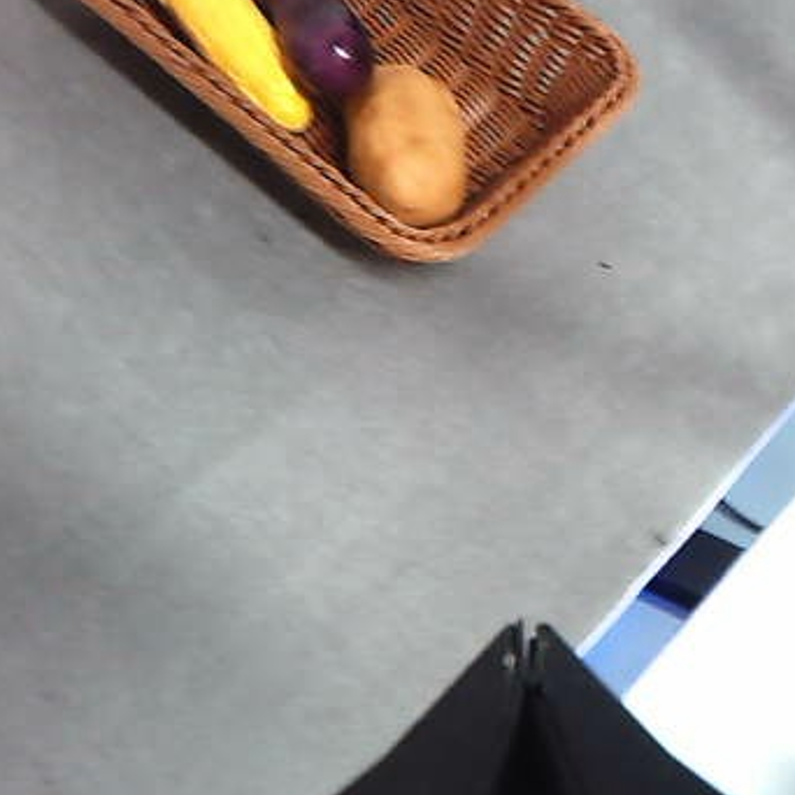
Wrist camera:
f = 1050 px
Q1. Does a 4.5in opening suffice to grasp the brown potato across its width?
A: Yes B: No
A1. A: Yes

Q2. how far away is the brown potato seen at [407, 145] from the yellow corn seen at [224, 15]
A: 4.5in B: 1.3in C: 2.4in D: 0.7in
A2. A: 4.5in

Q3. Quick one: depth of the yellow corn?
A: 37.1in B: 20.6in
A3. B: 20.6in

Q4. If I'm looking through this camera, how far away is the purple eggplant?
A: 10.4in B: 20.3in
A4. B: 20.3in

